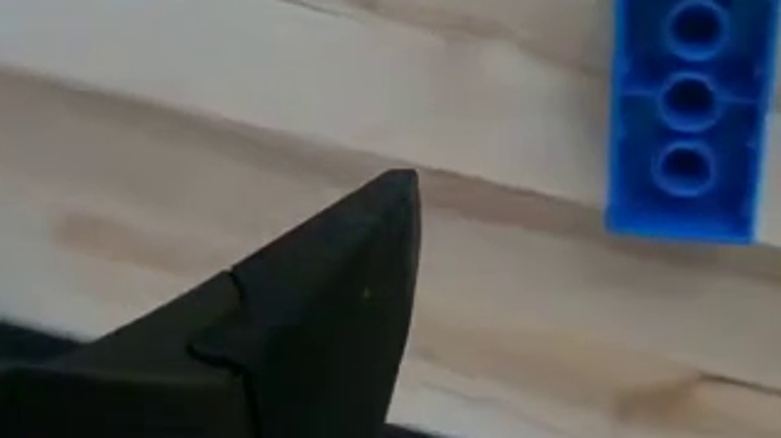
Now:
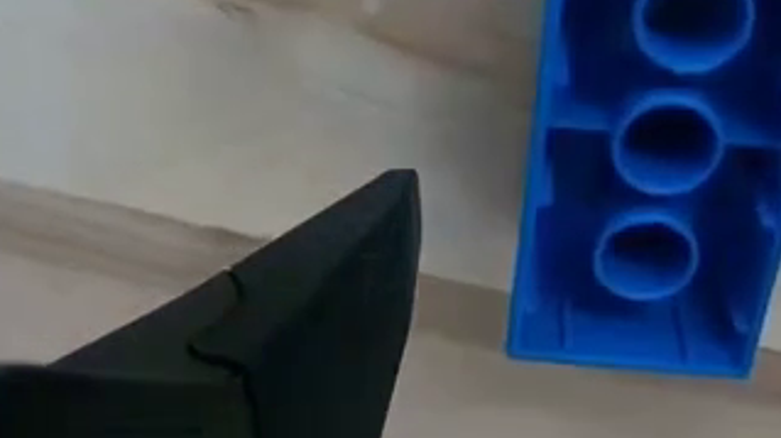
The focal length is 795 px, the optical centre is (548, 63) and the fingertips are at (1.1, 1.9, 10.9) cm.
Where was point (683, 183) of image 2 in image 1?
[700, 124]
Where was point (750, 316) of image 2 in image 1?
[749, 206]
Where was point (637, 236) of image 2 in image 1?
[678, 156]
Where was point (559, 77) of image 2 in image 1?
[624, 68]
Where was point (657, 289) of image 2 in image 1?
[693, 188]
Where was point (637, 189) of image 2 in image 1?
[674, 128]
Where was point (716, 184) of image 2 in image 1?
[720, 126]
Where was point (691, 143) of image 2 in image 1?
[702, 101]
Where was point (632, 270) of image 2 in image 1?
[677, 177]
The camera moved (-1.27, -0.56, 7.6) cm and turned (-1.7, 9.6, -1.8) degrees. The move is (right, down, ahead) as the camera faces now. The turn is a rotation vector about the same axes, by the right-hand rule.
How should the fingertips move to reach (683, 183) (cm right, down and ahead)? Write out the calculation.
In image 1: (700, 124)
Lens distortion: small
With the camera's turn undone = (700, 124) rotated by (1.7, -9.6, 1.8) degrees = (563, 102)
Disparity in x = 563 - 683 = -120 px
Pixels from centre = 563 - 548 = 15 px
Depth = (focal length * move right - pixels from centre * move ahead) / disparity = (795 * (-1.27) - 15 * 7.6) / (-120) = (-1009.65 - 114) / (-120) = -1123.65 / (-120) = 9.4 cm
Right of the camera = (x - centre x) * depth / focal length = (683 - 548) * 9.4 / 795 = 1.6 cm
Down from the camera = (y - centre y) * depth / focal length = (183 - 63) * 9.4 / 795 = 1.4 cm
From the fingertips = (right, down, depth) - fingertips = (1.6, 1.4, 9.4) - (1.1, 1.9, 10.9) = (0.5, -0.5, -1.5) cm
Would the fingertips close on that exact spot? yes
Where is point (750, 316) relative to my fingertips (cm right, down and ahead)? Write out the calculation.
In image 1: (749, 206)
Lens distortion: small
With the camera's turn undone = (749, 206) rotated by (1.7, -9.6, 1.8) degrees = (607, 182)
Disparity in x = 607 - 750 = -143 px
Pixels from centre = 607 - 548 = 59 px
Depth = (focal length * move right - pixels from centre * move ahead) / disparity = (795 * (-1.27) - 59 * 7.6) / (-143) = (-1009.65 - 448.4) / (-143) = -1458.05 / (-143) = 10.2 cm
Right of the camera = (x - centre x) * depth / focal length = (750 - 548) * 10.2 / 795 = 2.6 cm
Down from the camera = (y - centre y) * depth / focal length = (316 - 63) * 10.2 / 795 = 3.2 cm
From the fingertips = (right, down, depth) - fingertips = (2.6, 3.2, 10.2) - (1.1, 1.9, 10.9) = (1.5, 1.3, -0.7) cm
Would the fingertips close on that exact spot? maybe
